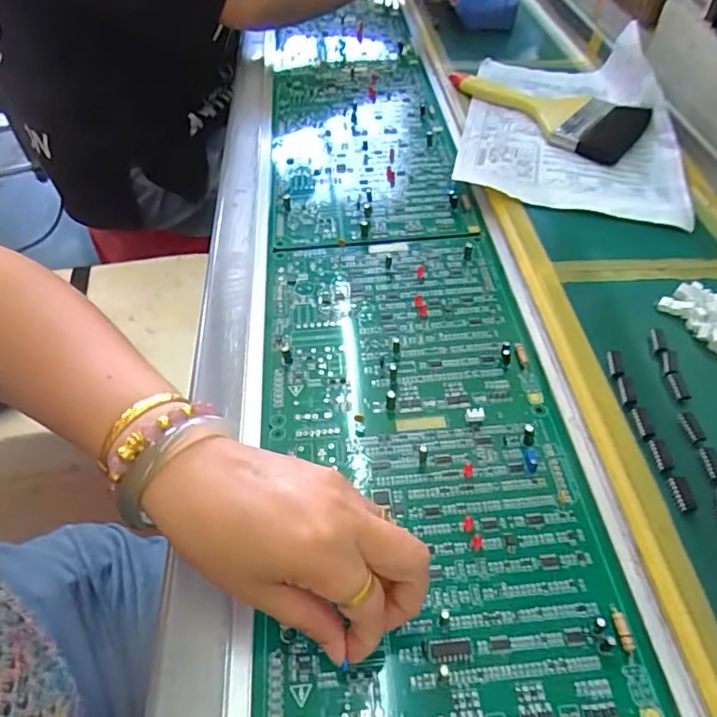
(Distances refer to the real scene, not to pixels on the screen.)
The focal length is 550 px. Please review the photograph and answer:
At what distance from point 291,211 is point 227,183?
0.244 feet

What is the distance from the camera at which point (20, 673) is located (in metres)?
0.259

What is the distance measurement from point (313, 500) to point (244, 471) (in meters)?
0.034

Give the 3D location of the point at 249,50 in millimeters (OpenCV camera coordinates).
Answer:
(-151, -428, 768)

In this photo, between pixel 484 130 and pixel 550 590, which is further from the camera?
pixel 484 130

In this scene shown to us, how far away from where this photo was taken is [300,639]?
0.900ft

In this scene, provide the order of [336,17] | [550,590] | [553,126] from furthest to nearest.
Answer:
[336,17]
[553,126]
[550,590]

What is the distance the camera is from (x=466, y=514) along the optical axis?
0.313 meters

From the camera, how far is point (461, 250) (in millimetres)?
459

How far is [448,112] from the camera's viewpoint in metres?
0.603

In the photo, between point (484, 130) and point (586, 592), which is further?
point (484, 130)

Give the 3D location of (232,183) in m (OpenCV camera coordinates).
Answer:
(-0.119, -0.165, 0.522)

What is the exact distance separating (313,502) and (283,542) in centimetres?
2.0

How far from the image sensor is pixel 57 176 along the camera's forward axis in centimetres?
96.6

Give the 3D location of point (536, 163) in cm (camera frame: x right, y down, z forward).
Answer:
(16.7, -18.2, 51.8)

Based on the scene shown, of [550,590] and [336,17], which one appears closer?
[550,590]

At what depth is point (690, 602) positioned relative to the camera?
26.7 cm

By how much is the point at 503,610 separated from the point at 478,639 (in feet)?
0.065

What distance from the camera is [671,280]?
0.415 m

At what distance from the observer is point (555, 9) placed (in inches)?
27.73

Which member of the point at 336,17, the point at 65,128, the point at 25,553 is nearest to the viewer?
the point at 25,553

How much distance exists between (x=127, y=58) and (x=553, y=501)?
0.925 m

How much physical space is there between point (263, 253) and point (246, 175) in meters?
0.113
